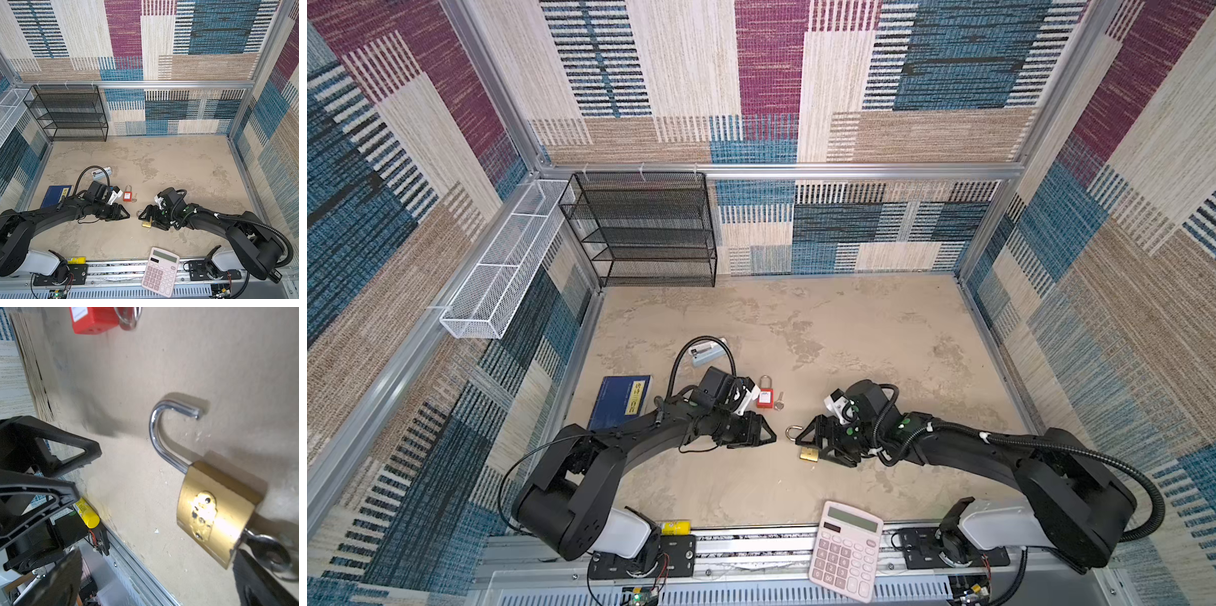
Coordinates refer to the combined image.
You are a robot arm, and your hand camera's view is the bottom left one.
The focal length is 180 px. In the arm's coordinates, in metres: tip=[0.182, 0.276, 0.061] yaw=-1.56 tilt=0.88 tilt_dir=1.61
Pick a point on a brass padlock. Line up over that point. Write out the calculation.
Brass padlock: pixel (215, 511)
Spot straight below the gripper: (188, 534)
Error right in the picture ≈ 0.012 m
Error up in the picture ≈ 0.026 m
Picture right, in the arm's axes = (cos(yaw), sin(yaw)) = (cos(-1.56), sin(-1.56)) = (0.011, -1.000)
Picture up, in the arm's axes = (-sin(yaw), cos(yaw)) = (1.000, 0.011)
Move = error right × picture right + error up × picture up = 0.012 × (0.011, -1.000) + 0.026 × (1.000, 0.011) = (0.026, -0.012) m
Goal = tip + move = (0.182, 0.276) + (0.026, -0.012) = (0.208, 0.264) m
Distance to move = √(0.026² + (-0.012)²) = 0.029 m
Lined up already (within 0.02 m)? 0.029 ≥ 0.02, so no
